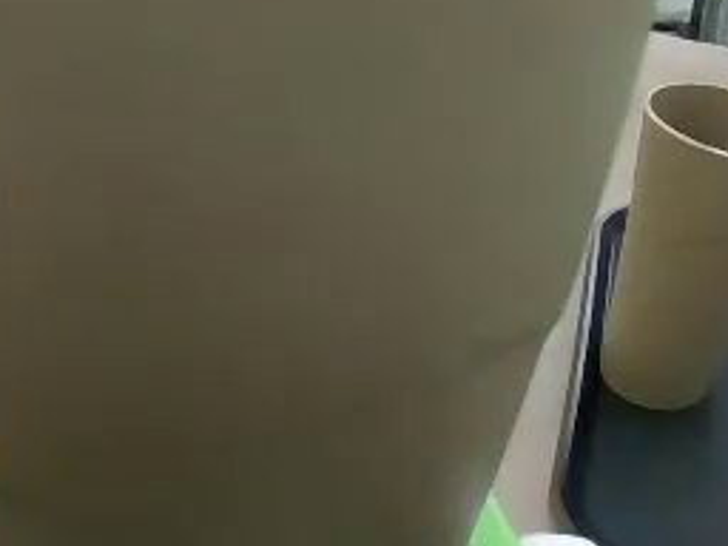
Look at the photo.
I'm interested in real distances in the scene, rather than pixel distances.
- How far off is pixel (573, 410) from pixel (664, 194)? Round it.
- 12 centimeters
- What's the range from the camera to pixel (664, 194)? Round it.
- 48 centimeters
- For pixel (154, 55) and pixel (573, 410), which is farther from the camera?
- pixel (573, 410)
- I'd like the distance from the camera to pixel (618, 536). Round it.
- 47 centimeters
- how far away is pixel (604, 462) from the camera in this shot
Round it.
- 51 centimeters
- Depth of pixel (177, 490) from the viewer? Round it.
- 7 centimeters
